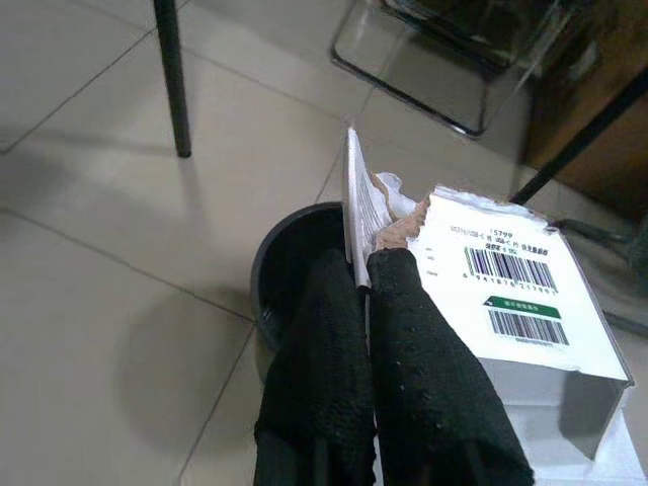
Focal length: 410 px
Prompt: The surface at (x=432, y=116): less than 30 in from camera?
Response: no

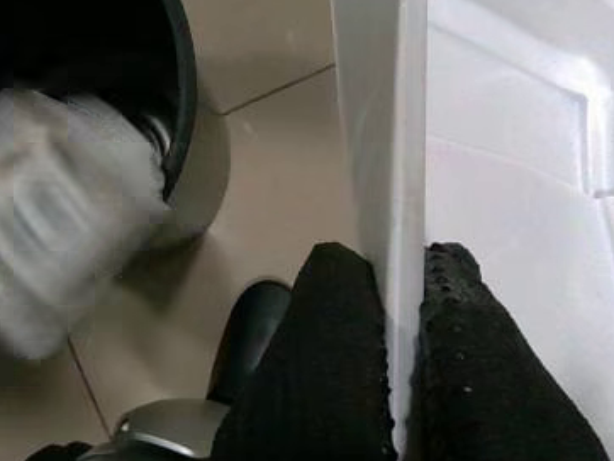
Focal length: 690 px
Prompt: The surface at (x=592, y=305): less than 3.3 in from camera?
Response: no

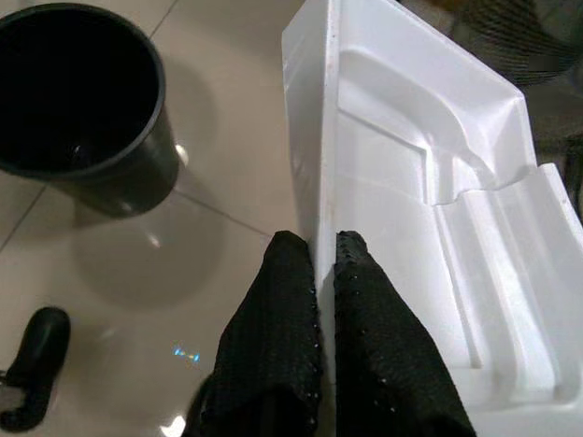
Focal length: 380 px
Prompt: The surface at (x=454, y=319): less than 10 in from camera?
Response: yes

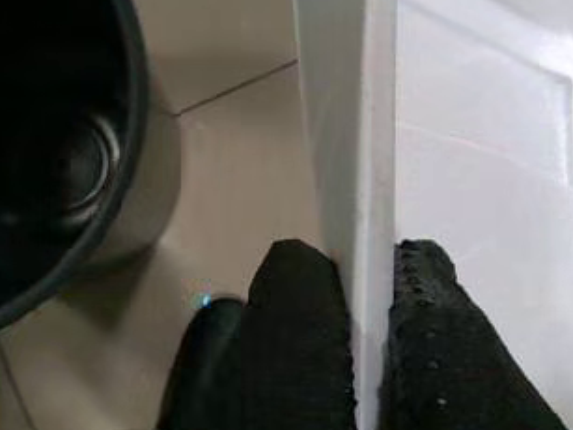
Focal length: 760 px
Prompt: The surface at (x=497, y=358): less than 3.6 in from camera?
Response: yes

